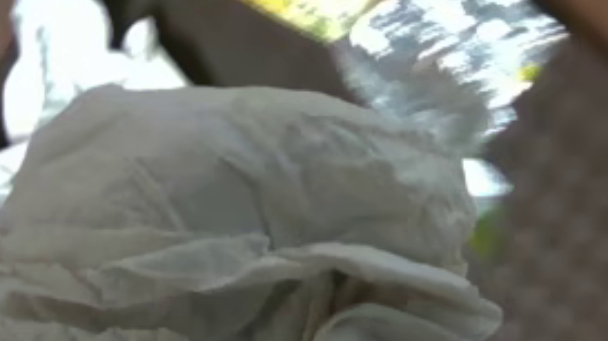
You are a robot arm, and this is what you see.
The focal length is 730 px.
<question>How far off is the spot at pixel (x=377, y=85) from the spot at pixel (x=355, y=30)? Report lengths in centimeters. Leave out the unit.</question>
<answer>2.0</answer>
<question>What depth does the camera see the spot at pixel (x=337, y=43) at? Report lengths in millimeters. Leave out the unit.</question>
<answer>242</answer>
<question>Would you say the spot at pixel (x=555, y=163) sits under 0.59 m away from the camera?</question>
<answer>Yes</answer>
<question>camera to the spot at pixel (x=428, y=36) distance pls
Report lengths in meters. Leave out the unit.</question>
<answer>0.243</answer>
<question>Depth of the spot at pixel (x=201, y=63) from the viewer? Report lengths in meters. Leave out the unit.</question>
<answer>0.247</answer>
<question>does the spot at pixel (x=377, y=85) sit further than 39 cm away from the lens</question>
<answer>No</answer>
